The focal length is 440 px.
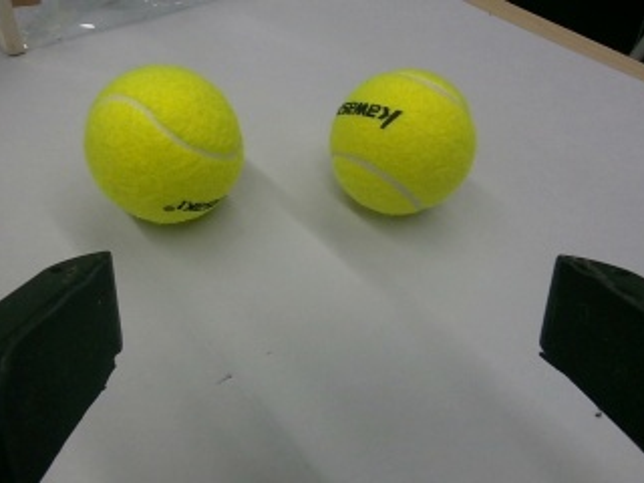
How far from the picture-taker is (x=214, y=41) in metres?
0.311

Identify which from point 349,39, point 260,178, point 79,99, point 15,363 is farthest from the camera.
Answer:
point 349,39

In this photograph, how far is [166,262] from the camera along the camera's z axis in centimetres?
18.9

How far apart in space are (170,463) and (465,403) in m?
0.109

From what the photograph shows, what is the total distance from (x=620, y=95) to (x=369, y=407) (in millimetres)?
316

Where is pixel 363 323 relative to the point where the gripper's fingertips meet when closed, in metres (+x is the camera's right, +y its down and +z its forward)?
(0.016, 0.028, 0.072)

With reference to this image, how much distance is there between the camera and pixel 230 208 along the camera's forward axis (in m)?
0.214

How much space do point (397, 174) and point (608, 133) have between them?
20.2 centimetres

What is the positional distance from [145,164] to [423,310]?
129 mm

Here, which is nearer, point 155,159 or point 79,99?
point 155,159

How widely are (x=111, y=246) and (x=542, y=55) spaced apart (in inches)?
14.00

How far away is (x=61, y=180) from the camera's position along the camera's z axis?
0.686 feet

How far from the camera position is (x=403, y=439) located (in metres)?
0.158

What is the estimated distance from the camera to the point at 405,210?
20.4 cm

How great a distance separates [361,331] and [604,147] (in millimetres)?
220

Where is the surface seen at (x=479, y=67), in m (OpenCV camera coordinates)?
(0.118, -0.131, 0.336)

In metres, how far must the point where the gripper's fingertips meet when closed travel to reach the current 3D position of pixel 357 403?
0.075

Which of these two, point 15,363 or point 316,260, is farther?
point 316,260

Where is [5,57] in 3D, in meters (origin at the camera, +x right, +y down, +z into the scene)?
(-0.204, -0.119, 0.266)

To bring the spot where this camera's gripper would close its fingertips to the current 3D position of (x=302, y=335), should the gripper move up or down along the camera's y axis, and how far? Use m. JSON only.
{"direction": "down", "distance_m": 0.031}

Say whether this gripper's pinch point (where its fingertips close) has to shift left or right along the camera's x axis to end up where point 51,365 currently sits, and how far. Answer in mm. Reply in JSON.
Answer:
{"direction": "left", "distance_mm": 42}

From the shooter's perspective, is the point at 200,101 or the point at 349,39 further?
the point at 349,39

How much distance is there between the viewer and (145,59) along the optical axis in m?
0.286

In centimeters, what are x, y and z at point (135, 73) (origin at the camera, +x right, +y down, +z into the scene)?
(-7.3, -6.6, 16.6)

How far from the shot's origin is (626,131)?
0.306m

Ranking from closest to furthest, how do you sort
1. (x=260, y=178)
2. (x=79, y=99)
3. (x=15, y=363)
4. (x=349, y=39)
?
(x=15, y=363)
(x=260, y=178)
(x=79, y=99)
(x=349, y=39)

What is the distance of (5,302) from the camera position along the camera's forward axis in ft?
0.208
